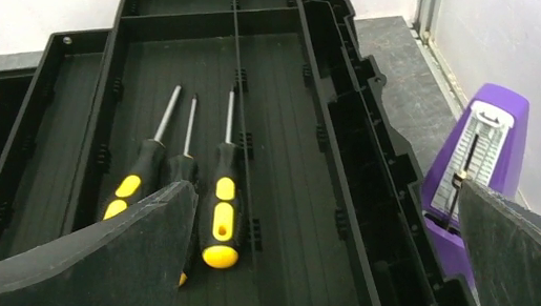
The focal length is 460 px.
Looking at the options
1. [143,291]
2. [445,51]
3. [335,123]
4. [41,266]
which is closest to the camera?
[41,266]

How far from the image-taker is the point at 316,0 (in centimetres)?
49.1

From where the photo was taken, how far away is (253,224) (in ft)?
0.857

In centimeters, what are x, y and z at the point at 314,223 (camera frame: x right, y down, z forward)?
(2.8, 4.3, 27.6)

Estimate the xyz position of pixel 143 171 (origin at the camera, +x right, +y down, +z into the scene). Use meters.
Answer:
(-0.074, 0.011, 0.282)

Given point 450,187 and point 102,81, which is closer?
point 102,81

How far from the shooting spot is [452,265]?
0.398 m

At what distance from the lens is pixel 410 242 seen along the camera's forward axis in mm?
297

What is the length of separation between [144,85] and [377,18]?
0.510 metres

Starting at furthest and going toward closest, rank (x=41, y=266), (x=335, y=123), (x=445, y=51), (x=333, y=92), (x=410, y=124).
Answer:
1. (x=445, y=51)
2. (x=410, y=124)
3. (x=333, y=92)
4. (x=335, y=123)
5. (x=41, y=266)

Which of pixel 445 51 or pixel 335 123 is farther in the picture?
pixel 445 51

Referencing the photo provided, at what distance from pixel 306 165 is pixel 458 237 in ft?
0.601

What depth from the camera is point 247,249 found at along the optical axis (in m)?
0.260

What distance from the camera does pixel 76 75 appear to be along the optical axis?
472 millimetres

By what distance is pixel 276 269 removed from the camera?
25.7 cm

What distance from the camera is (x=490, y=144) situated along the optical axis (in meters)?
0.333

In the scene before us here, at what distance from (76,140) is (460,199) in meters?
0.350

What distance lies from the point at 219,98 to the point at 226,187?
10.4 cm

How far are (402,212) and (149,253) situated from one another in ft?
0.735

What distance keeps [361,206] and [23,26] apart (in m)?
0.628

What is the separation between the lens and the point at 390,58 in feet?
2.218

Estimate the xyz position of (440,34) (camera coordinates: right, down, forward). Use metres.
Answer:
(0.282, -0.197, 0.717)

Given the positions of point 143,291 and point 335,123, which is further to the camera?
point 335,123
